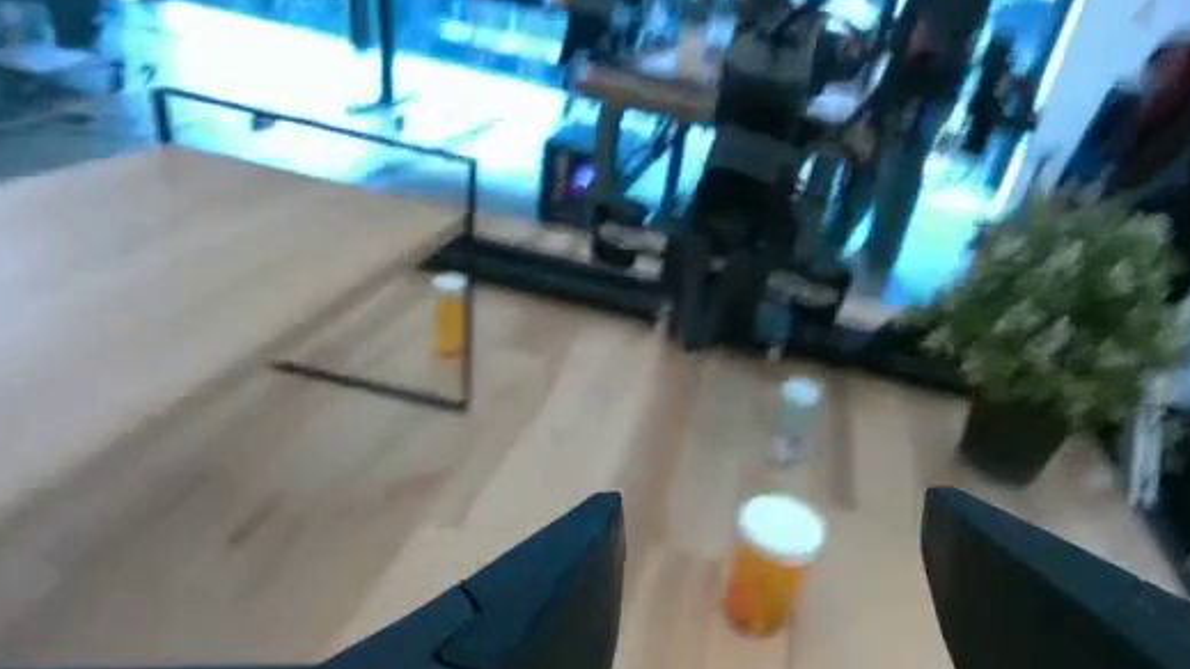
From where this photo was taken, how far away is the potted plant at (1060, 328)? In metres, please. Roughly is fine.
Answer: Approximately 0.48 m.
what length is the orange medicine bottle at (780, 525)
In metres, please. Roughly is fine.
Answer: Approximately 0.08 m.
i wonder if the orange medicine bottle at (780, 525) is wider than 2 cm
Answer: Yes.
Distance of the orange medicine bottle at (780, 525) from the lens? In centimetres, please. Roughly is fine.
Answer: Approximately 39 cm.
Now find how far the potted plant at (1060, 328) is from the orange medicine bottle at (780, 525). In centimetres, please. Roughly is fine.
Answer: Approximately 24 cm.
